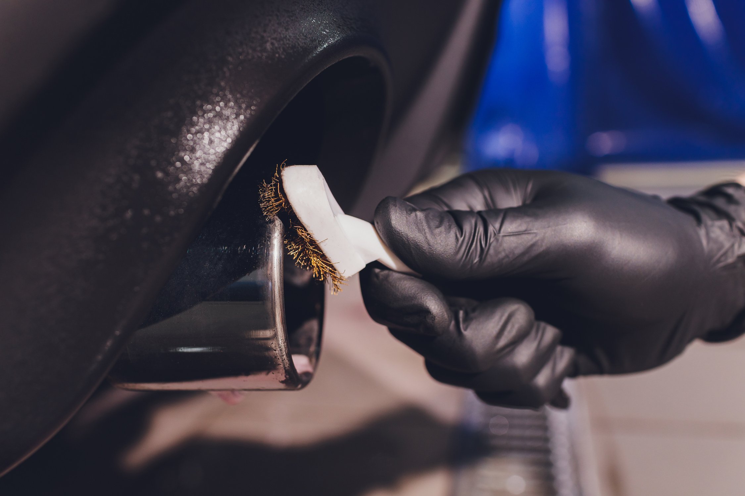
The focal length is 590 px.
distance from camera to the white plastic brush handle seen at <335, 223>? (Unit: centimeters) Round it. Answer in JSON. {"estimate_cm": 22}
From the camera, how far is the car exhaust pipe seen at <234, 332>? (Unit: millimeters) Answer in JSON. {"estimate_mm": 212}
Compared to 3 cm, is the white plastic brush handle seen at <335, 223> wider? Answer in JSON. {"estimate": false}
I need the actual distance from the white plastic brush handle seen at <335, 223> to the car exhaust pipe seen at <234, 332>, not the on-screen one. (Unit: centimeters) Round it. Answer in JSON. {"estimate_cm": 5}
